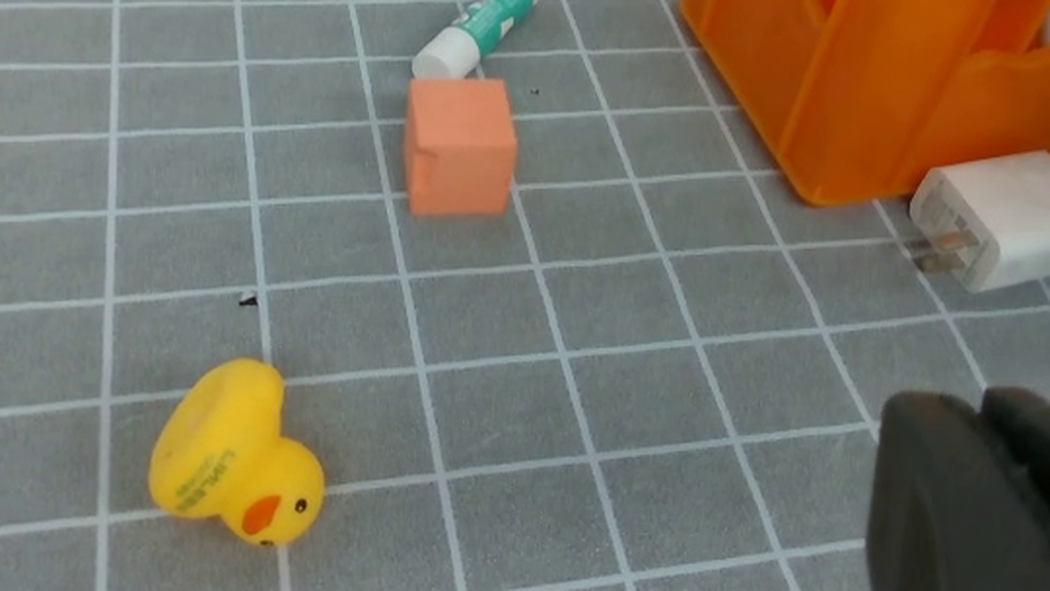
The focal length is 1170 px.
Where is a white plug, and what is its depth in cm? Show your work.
Location: (1006, 222)
Edges: (998, 157), (1019, 282)
Size in pixels = √((1019 − 998)² + (282 − 157)²) = 127 px
True size ≈ 5.1 cm
Depth = focal length × true size ÷ size in pixels = 1170 × 5.1 ÷ 127 = 47.0 cm
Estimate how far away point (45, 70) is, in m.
0.49
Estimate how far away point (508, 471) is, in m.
0.38
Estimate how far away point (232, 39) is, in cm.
52.2
